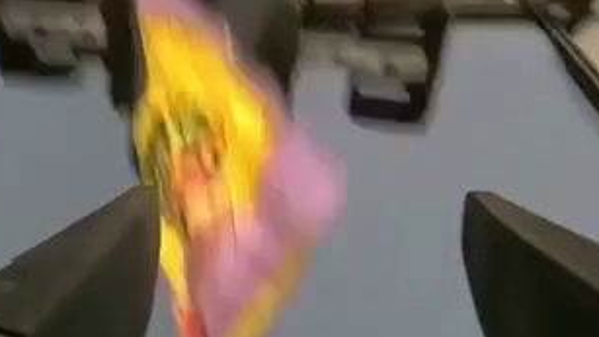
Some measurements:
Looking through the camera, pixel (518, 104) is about 62.1 centimeters away.
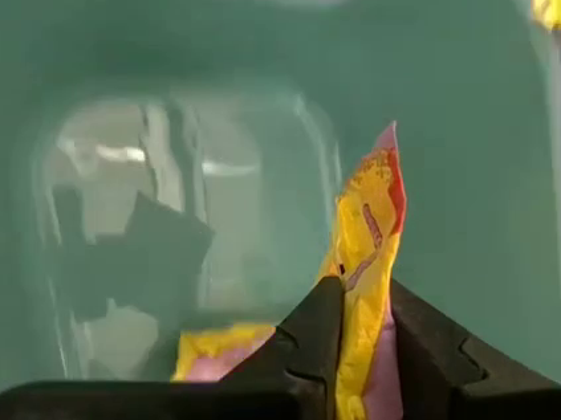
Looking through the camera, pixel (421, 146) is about 19.6 centimeters away.
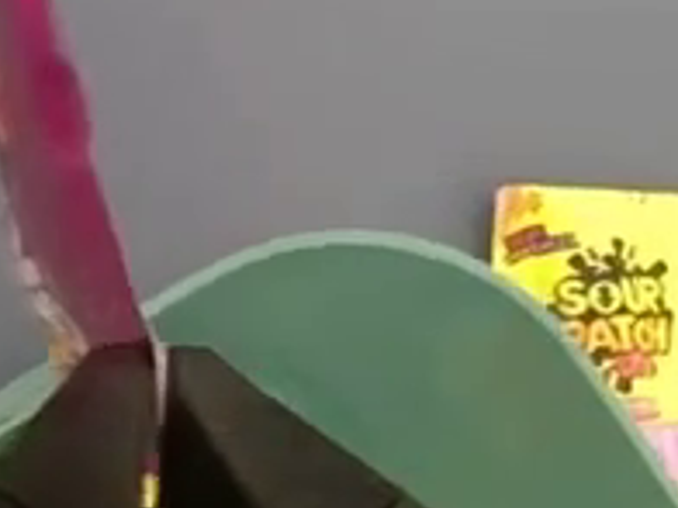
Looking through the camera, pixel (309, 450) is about 8.5 centimeters away.
